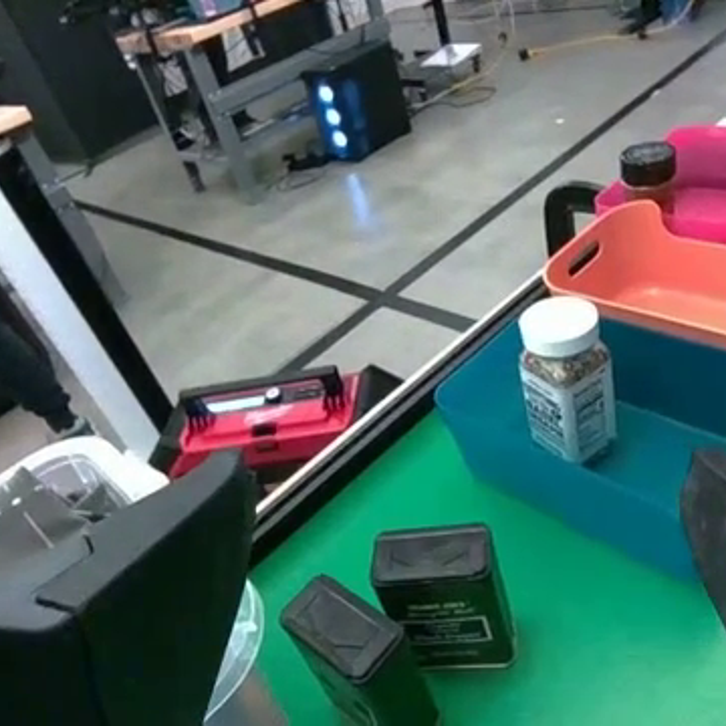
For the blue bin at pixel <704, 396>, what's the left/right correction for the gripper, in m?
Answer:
Right by 0.178 metres.
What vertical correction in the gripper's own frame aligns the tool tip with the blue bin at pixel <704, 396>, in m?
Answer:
Down by 0.103 metres.
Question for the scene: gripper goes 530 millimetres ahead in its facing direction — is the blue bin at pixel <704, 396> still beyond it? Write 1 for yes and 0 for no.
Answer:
0
